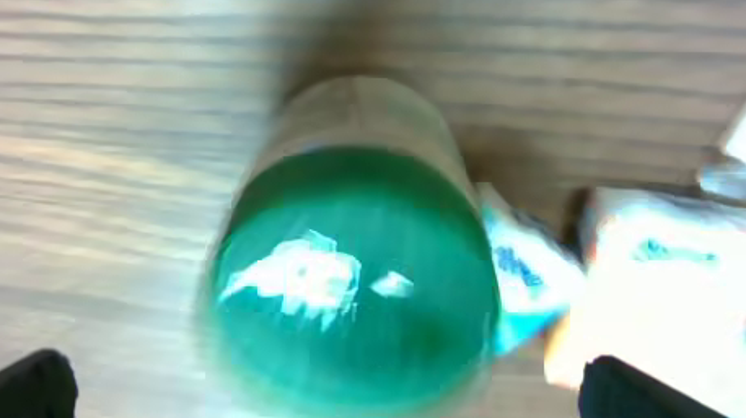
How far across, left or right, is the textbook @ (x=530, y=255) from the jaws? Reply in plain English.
The camera can't see the textbook from here.

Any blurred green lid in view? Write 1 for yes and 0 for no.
1

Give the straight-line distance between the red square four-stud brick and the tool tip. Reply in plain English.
I can't tell, because I don't see any red square four-stud brick.

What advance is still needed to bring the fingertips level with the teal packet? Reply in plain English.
I'd say 3.0 inches.

